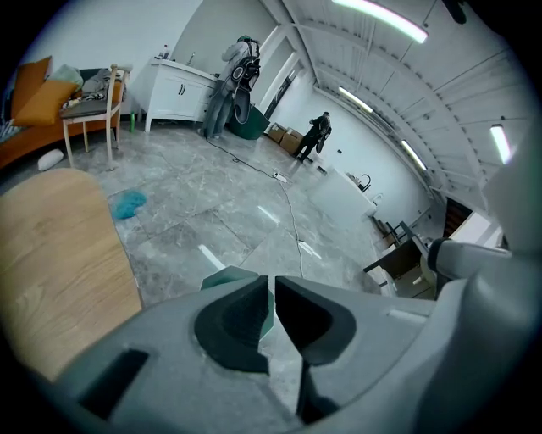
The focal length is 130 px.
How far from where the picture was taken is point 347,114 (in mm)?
3561

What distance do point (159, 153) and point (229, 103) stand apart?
1.147 metres

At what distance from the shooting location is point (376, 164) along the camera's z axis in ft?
12.445

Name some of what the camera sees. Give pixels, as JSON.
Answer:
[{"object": "bin", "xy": [222, 278]}]

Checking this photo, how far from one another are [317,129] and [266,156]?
196.2 centimetres

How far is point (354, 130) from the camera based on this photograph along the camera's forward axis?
3.689 meters

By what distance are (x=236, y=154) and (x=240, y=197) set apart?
0.898 metres

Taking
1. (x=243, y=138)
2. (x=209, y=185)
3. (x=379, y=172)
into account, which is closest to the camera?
(x=209, y=185)

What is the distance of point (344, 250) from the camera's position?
1380 millimetres

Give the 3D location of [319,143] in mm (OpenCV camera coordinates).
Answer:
(1369, -1875, 3139)

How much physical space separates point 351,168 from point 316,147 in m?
2.122

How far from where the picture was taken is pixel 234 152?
1.653 meters

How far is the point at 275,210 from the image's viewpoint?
1.198 metres

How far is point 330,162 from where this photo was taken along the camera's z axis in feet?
14.938

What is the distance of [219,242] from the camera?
0.689 metres

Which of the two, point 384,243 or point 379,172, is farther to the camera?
point 379,172

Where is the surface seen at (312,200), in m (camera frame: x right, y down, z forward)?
(0.644, -0.171, 1.850)

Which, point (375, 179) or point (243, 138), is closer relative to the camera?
point (243, 138)
